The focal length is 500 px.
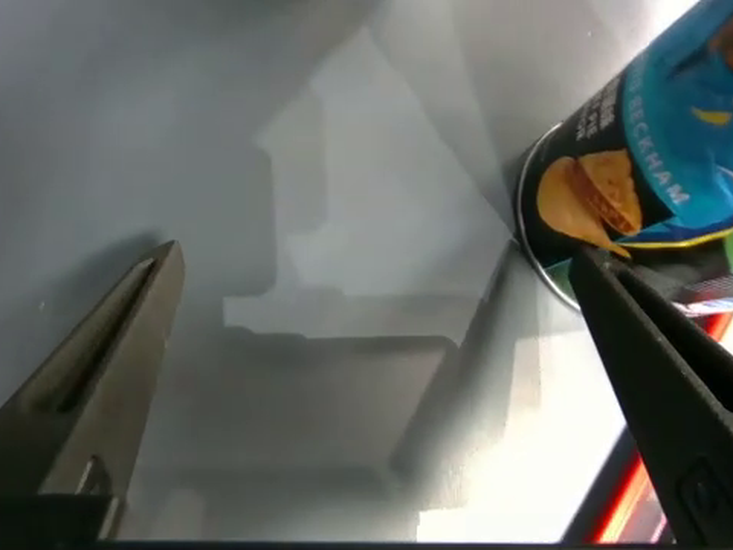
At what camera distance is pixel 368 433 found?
13.4 cm

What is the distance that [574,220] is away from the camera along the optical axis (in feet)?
0.43

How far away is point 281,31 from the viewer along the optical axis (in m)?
0.16

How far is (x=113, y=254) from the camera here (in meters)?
0.14

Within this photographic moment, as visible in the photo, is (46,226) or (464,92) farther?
(464,92)

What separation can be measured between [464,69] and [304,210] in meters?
0.07

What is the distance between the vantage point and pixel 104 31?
0.490ft

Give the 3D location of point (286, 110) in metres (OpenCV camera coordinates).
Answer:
(-0.025, -0.050, 0.152)

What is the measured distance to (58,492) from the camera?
2.68 inches

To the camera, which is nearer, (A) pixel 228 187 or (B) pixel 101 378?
(B) pixel 101 378

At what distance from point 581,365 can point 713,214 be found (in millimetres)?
62

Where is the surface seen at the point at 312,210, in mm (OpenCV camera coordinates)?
(-16, -19, 146)

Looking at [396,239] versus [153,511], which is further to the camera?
[396,239]

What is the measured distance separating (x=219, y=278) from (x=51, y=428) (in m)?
0.07

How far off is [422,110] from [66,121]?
10.6cm

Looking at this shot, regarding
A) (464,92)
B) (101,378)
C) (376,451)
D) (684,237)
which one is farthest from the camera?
(464,92)

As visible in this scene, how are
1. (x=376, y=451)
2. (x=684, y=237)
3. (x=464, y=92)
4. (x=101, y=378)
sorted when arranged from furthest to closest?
(x=464, y=92)
(x=376, y=451)
(x=684, y=237)
(x=101, y=378)

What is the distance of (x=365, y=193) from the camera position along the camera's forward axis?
14.9cm

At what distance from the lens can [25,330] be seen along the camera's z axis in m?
0.13

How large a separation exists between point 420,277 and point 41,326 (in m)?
0.10

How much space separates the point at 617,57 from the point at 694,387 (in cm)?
13.0

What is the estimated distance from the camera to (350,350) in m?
0.14

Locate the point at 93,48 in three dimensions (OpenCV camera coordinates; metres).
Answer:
(-0.082, -0.068, 0.148)
